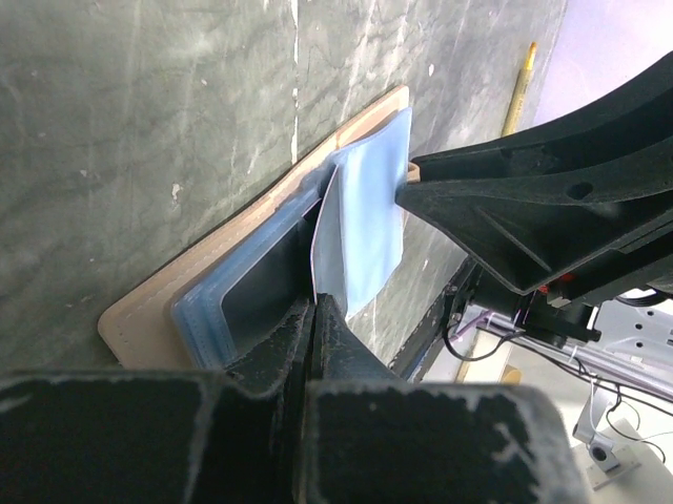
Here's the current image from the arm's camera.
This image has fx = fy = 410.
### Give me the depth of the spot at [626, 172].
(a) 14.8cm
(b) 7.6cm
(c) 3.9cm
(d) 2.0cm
a

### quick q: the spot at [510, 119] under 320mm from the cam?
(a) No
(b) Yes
a

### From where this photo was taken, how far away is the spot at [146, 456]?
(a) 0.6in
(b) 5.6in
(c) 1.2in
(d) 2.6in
c

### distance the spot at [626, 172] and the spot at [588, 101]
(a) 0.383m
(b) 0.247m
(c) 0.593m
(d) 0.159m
c

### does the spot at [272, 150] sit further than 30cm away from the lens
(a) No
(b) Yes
a

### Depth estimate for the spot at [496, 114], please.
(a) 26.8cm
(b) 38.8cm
b

